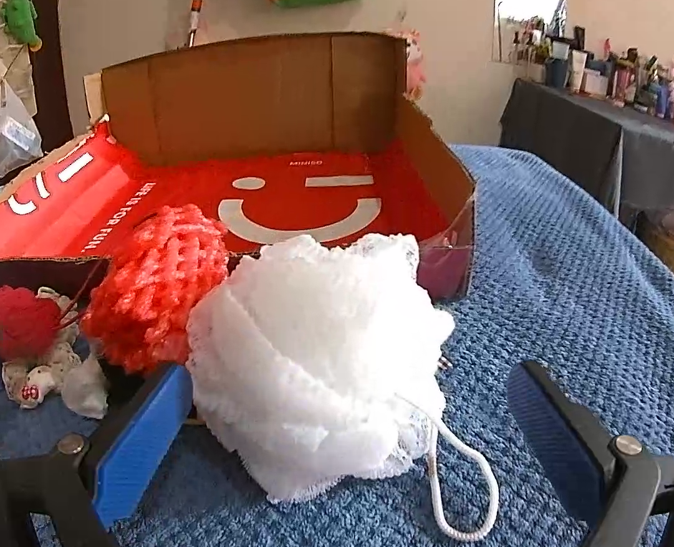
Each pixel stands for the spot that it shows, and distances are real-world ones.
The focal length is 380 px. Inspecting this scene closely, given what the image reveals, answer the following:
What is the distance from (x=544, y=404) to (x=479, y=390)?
8.3 centimetres

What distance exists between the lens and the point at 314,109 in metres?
0.386

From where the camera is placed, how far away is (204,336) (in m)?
0.116

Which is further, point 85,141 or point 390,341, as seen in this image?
point 85,141

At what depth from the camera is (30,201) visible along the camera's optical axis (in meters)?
0.264

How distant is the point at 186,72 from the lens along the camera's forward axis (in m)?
0.355

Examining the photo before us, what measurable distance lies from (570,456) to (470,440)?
0.078 metres

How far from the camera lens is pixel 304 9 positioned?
3.457 ft

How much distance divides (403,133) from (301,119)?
0.114 metres

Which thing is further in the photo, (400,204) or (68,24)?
(68,24)

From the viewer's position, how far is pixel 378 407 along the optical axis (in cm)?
10.6

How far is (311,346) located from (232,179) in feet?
0.987

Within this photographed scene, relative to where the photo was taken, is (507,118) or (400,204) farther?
(507,118)

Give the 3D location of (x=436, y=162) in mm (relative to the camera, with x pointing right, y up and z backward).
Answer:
(66, 73, -241)

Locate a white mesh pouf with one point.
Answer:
(317,352)

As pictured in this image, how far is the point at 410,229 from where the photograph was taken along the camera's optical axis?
26.3 cm

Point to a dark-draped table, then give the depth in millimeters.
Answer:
(659,159), 622 millimeters

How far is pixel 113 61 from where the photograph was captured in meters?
1.150

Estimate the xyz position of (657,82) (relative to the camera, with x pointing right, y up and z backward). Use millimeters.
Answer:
(1174, 685, -895)
